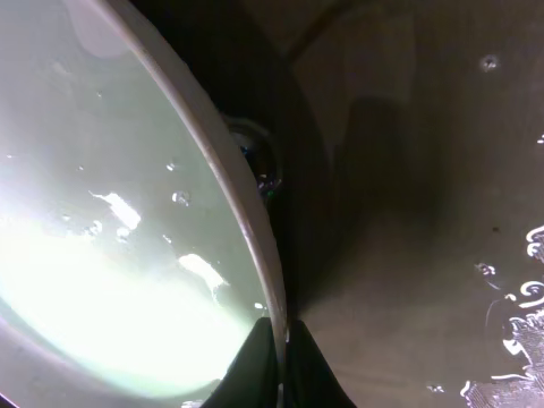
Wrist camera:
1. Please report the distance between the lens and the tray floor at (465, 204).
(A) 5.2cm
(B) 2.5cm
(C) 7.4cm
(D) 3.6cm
(C) 7.4cm
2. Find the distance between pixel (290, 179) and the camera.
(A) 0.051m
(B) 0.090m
(B) 0.090m
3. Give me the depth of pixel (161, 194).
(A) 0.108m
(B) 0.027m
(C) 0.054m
(A) 0.108m
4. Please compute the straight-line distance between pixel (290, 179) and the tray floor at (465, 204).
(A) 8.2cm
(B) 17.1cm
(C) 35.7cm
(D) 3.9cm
(D) 3.9cm
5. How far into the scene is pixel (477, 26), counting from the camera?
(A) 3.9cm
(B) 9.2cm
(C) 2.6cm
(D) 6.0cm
(D) 6.0cm
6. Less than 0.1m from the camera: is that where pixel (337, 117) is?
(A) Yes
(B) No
(A) Yes
